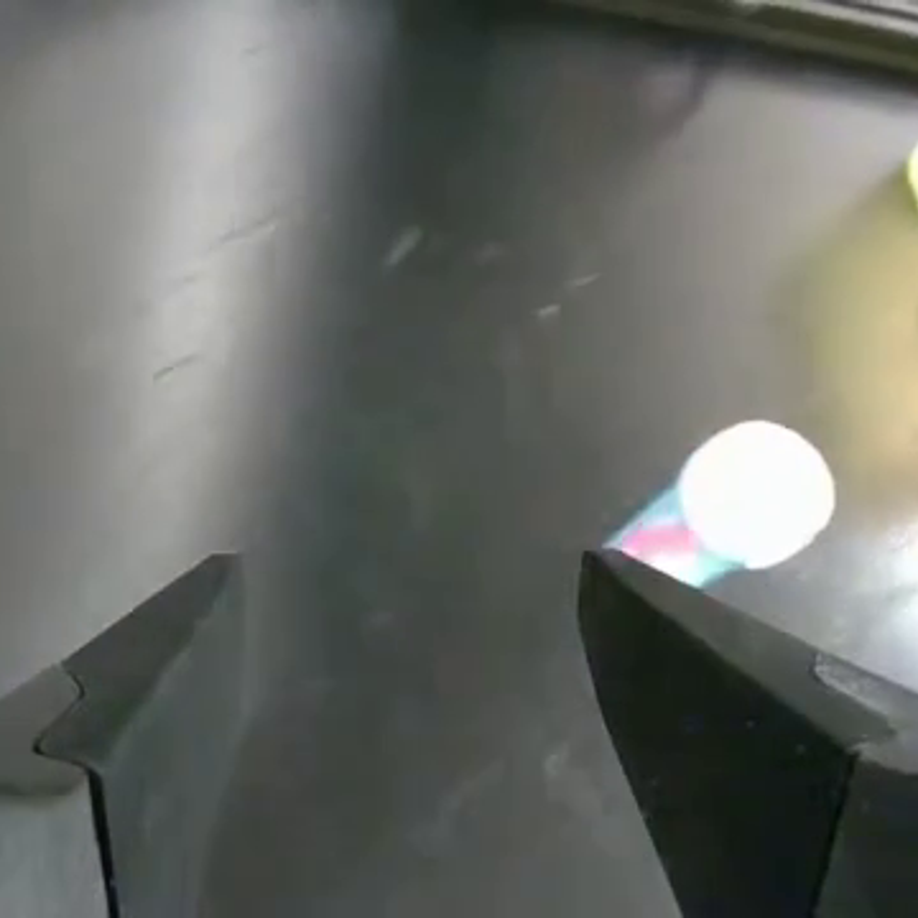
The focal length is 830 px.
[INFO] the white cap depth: 6.0 inches
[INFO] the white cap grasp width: 1.0 inches
